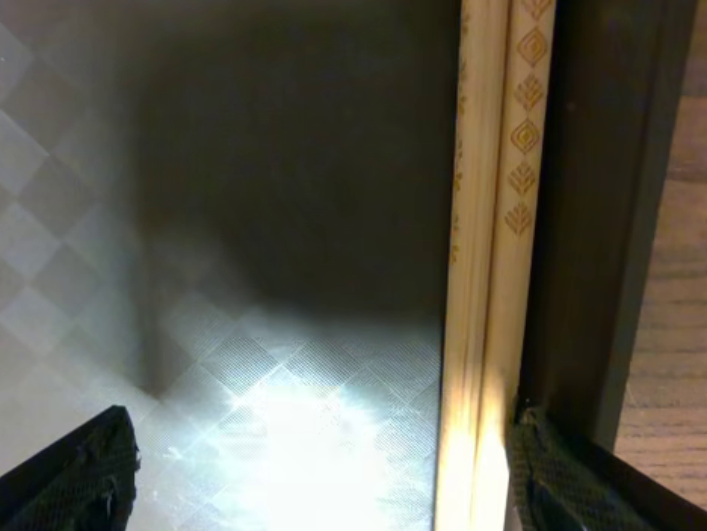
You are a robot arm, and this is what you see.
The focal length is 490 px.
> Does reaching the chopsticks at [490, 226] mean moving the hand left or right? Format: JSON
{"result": "right"}
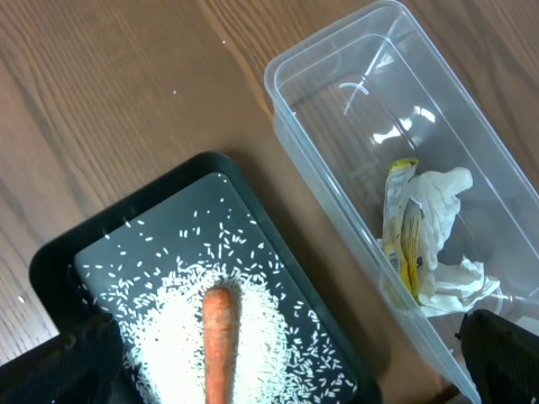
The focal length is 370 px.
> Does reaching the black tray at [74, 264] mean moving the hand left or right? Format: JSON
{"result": "left"}
